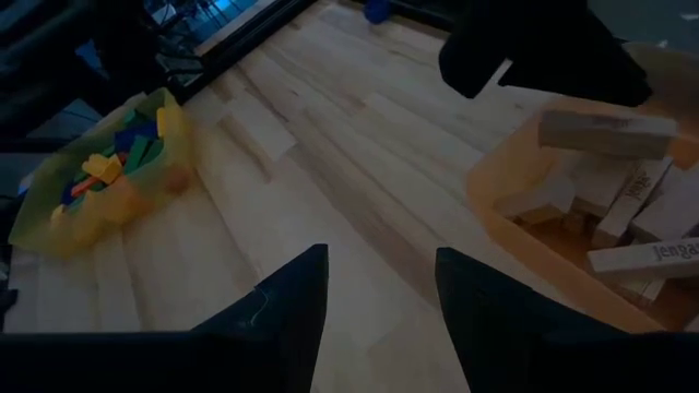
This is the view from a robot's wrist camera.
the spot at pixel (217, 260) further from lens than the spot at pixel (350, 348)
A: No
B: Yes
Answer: B
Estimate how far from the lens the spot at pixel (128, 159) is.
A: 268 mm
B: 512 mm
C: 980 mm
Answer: B
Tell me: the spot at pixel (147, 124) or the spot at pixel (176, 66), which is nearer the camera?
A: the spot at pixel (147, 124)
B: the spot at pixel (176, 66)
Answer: A
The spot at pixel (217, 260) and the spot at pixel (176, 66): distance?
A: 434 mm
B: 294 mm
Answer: A
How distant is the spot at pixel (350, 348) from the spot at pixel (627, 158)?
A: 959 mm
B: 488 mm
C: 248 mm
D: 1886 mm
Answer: C
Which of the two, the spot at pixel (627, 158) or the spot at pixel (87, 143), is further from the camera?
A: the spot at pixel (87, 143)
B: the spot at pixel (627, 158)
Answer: A
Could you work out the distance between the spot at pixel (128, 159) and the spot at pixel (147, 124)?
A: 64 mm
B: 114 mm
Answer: A
